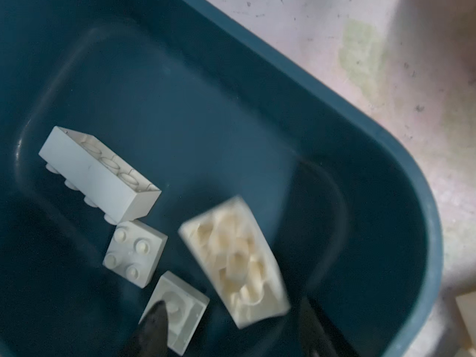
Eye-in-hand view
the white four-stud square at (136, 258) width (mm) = 33
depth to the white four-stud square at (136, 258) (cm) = 15.5
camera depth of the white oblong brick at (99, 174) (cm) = 14.5
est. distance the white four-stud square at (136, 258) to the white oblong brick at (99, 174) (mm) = 53
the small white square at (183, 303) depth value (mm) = 143
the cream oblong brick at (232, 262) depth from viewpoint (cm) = 12.8
